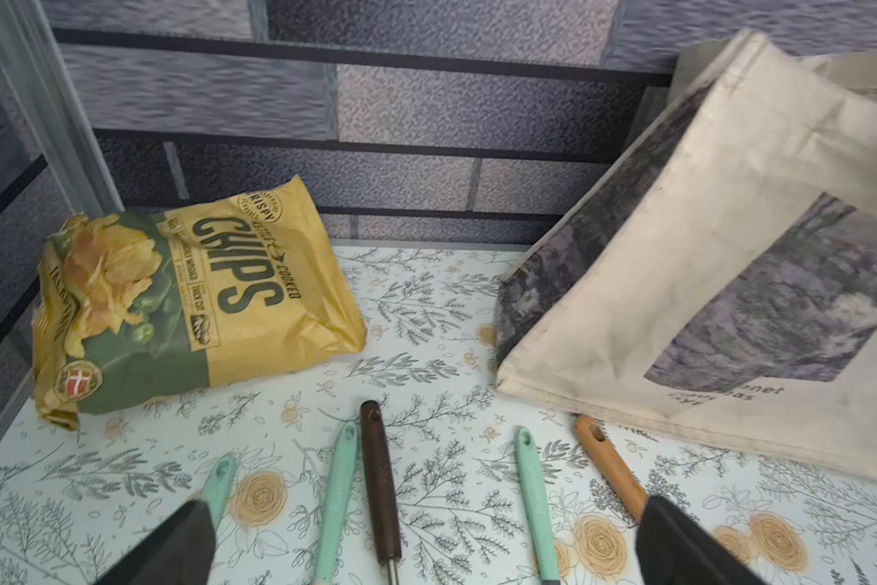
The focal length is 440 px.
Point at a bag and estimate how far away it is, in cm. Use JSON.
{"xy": [768, 297], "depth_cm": 27.9}
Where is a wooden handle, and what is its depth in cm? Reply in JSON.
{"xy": [379, 483], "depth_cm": 32.8}
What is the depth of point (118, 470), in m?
0.336
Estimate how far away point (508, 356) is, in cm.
39.8
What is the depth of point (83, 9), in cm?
39.2
